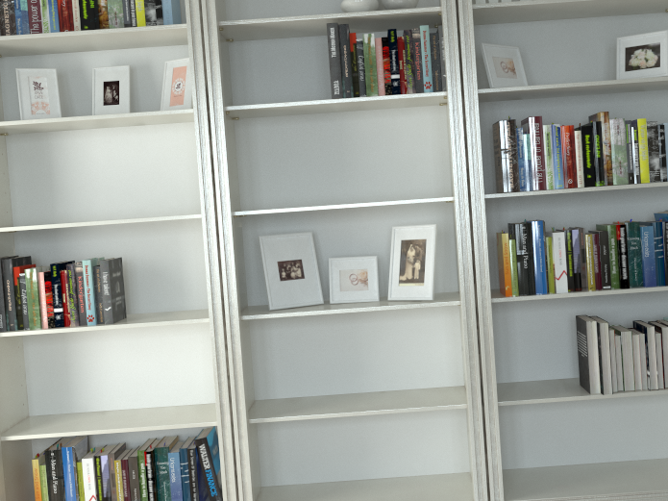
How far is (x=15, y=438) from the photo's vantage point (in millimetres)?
3431

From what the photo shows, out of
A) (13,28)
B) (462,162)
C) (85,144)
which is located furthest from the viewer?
(85,144)

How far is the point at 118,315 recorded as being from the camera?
11.5 feet

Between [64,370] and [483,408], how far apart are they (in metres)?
1.79

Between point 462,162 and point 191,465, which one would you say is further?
point 191,465

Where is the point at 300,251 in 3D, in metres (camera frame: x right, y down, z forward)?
(-0.14, 0.00, 3.55)

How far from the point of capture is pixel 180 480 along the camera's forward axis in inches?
138

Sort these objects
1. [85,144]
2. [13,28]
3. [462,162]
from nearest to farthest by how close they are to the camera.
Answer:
[462,162] → [13,28] → [85,144]

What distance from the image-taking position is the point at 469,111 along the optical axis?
322 centimetres

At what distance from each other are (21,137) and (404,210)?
166cm

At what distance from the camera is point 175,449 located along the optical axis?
3.56 metres

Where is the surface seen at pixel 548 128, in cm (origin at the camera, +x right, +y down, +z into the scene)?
(84, -48, 329)

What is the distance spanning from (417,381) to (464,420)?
0.27 m

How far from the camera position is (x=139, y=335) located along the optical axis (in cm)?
372

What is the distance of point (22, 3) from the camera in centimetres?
345

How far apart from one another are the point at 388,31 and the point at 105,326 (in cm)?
159

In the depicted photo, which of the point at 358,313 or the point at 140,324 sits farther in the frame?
the point at 358,313

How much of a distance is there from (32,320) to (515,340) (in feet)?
6.49

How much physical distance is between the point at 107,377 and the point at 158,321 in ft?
1.73

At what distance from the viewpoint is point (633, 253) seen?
331 centimetres

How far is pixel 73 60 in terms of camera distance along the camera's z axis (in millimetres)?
3666

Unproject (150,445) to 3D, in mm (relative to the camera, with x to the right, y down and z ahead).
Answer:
(-747, 796, 3549)

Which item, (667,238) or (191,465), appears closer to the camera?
(667,238)
